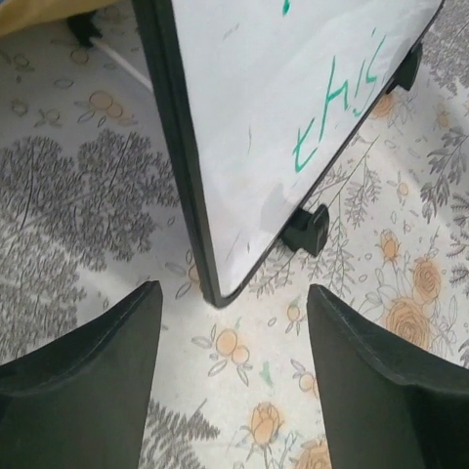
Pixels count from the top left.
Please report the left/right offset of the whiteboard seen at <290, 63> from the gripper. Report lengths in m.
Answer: right 0.017 m
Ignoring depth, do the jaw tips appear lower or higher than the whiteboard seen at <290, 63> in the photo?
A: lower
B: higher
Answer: A
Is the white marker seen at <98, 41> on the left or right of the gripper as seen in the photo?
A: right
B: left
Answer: B
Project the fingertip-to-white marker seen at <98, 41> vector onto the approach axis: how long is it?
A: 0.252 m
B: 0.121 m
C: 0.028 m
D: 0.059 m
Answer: B
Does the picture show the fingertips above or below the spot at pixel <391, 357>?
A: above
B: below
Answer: A
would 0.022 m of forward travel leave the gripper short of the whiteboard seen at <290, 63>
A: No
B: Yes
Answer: B
